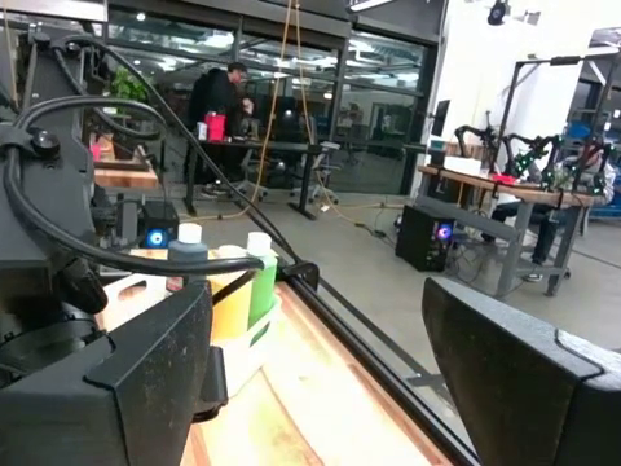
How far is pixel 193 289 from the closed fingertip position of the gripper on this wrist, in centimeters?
3.5

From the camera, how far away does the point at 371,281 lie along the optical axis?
11.106ft

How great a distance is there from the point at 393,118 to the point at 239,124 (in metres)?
2.35

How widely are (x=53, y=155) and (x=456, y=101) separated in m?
5.41

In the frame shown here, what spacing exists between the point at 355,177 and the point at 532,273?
2.77 meters

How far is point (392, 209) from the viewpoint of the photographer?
5744 mm

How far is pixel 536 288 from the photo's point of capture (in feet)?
12.26

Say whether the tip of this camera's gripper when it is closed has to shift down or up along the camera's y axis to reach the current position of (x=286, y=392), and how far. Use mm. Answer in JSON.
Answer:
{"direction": "down", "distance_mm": 169}

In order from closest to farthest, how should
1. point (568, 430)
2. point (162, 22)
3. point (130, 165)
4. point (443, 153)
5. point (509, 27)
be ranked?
point (568, 430)
point (130, 165)
point (443, 153)
point (162, 22)
point (509, 27)

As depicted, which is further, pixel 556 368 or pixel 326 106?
pixel 326 106

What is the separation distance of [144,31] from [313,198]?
109.33 inches

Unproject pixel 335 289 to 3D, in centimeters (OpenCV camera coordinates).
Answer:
(18.1, 41.5, 313.6)

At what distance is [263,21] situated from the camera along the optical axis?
473.2 cm

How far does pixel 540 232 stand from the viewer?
3.49 meters

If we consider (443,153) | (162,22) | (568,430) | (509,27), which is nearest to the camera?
(568,430)

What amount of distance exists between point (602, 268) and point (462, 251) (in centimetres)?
200.3

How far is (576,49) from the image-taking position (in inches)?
185.18

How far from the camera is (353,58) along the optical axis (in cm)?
535.2

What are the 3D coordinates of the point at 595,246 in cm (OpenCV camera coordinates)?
(338.8, 16.2, 515.9)

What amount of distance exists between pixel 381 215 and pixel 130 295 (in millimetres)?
4984

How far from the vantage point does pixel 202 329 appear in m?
0.09

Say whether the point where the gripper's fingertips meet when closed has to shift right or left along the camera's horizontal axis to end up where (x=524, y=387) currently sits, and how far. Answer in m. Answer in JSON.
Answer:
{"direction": "right", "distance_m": 0.033}

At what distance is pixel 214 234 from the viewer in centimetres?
371.8

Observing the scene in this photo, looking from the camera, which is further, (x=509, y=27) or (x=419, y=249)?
(x=509, y=27)

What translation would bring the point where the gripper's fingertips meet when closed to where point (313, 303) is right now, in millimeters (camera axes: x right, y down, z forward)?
(0, 101, 610)

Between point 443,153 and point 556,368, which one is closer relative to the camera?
point 556,368

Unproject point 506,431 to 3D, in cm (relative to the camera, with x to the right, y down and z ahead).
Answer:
(3.6, 3.7, 7.9)
